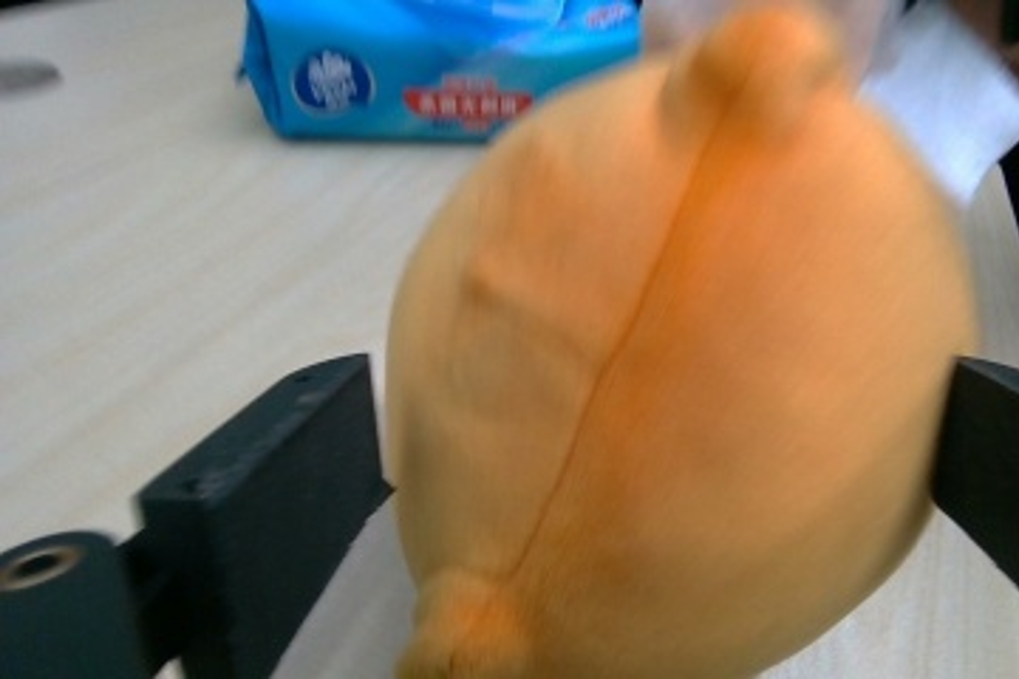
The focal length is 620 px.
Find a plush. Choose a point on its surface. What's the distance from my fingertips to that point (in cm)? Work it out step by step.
Where the fingertips would meet: pixel (655, 375), depth ≈ 11.2 cm
Plush: pixel (686, 309), depth ≈ 7.3 cm
Ahead = object depth − fingertip depth = 7.3 − 11.2 = -3.9 cm
Right of the fingertips ≈ 0.0 cm
Down from the fingertips ≈ -1.0 cm
Total distance = √(ahead² + right² + down²) = √((-3.9)² + 0.0² + (-1.0)²) = 4.0 cm
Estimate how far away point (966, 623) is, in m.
0.157
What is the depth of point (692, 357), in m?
0.073
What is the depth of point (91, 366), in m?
0.186
